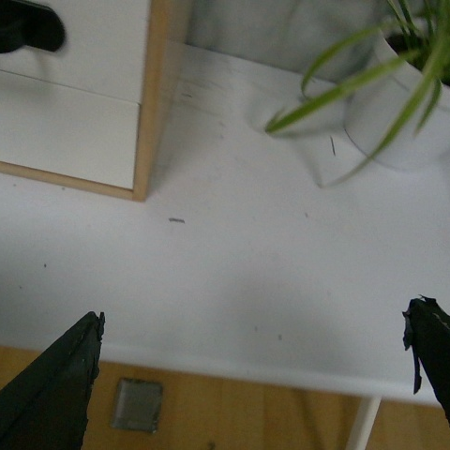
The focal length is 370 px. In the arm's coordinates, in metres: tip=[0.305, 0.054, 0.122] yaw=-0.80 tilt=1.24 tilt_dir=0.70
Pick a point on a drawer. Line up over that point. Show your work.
Drawer: at (104, 37)
Where the gripper would land: below the image
Offset right in the image ≈ -0.073 m
Offset up in the image ≈ 0.205 m
Image right, in the arm's axes = (cos(yaw), sin(yaw)) = (cos(-0.80), sin(-0.80)) = (0.697, -0.717)
Image up, in the arm's axes = (-sin(yaw), cos(yaw)) = (0.717, 0.697)
Move = offset right × image right + offset up × image up = -0.073 × (0.697, -0.717) + 0.205 × (0.717, 0.697) = (0.096, 0.195) m
New position = tip + move = (0.305, 0.054) + (0.096, 0.195) = (0.401, 0.249) m
Length of the move = √(0.096² + 0.195²) = 0.217 m
Lined up to begin with (within 0.02 m)? 0.217 ≥ 0.02, so no
